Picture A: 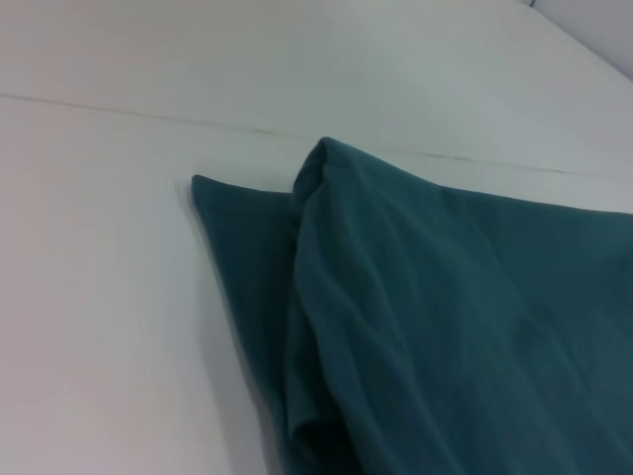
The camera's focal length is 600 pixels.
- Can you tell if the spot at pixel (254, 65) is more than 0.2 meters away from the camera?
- Yep
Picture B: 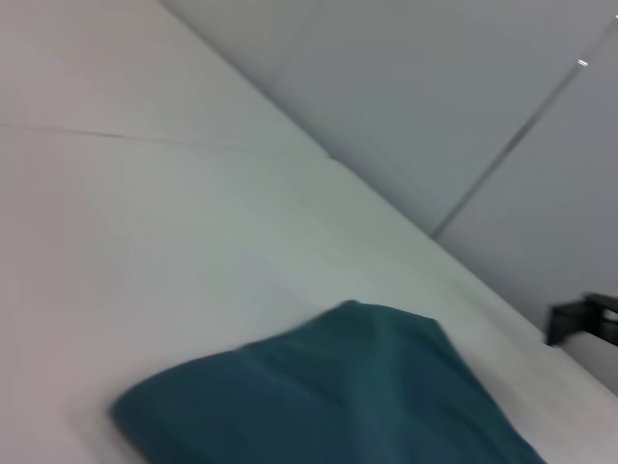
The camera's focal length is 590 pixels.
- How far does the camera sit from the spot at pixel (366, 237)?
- 0.715 meters
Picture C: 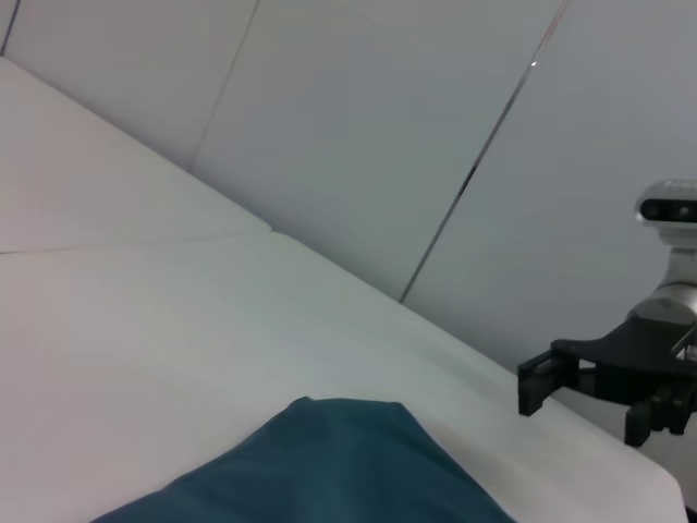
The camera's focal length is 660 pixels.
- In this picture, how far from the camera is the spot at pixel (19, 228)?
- 0.570 meters
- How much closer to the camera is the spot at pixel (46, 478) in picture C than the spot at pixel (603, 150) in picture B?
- 0.471 meters
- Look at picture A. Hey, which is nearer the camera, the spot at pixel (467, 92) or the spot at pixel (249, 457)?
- The spot at pixel (249, 457)
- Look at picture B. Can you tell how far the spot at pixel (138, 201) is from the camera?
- 0.464 meters
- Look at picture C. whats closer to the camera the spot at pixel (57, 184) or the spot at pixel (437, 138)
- The spot at pixel (57, 184)
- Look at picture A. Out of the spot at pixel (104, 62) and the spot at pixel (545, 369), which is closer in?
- The spot at pixel (545, 369)
